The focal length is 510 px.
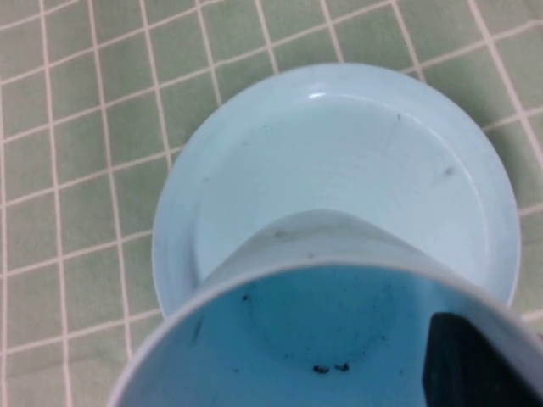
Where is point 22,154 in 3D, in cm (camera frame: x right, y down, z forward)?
(-16.7, -3.8, 35.6)

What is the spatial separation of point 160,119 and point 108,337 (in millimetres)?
141

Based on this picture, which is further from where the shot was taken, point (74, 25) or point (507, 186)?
point (74, 25)

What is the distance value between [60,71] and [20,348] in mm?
191

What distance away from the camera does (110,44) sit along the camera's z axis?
364 millimetres

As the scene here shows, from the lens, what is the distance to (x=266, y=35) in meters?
0.332

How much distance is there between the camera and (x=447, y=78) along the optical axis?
29.3 cm

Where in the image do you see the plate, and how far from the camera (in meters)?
(339, 153), 0.292 meters

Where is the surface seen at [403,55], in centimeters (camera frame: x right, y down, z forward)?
(8.2, -9.1, 30.4)

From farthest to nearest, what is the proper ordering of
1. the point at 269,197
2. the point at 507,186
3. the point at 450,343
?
the point at 269,197, the point at 507,186, the point at 450,343

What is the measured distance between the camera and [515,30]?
0.954ft

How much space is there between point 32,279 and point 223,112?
0.160 m

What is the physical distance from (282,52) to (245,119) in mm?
54

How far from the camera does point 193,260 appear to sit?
0.294 metres

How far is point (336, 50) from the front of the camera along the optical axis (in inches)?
12.43

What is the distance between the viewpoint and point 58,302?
31.7 centimetres

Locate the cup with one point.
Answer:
(297, 340)

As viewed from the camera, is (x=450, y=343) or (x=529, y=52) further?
(x=529, y=52)

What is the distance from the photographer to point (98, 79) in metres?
0.357
